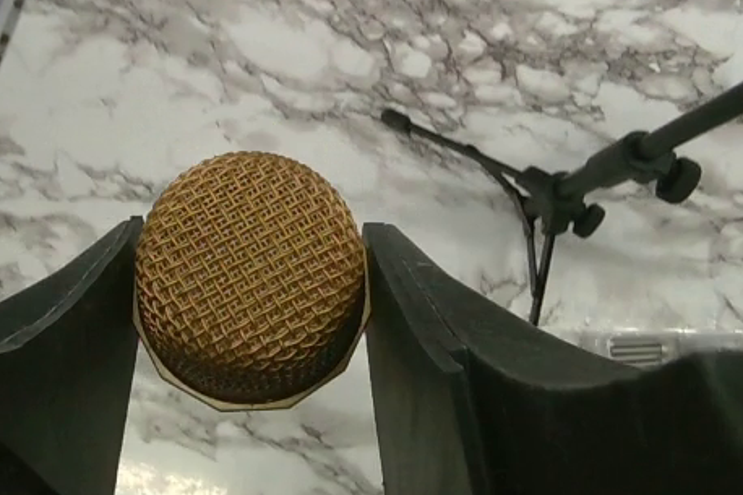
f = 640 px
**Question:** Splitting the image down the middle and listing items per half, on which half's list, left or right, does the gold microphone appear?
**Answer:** left

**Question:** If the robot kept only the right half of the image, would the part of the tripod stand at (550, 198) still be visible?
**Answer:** yes

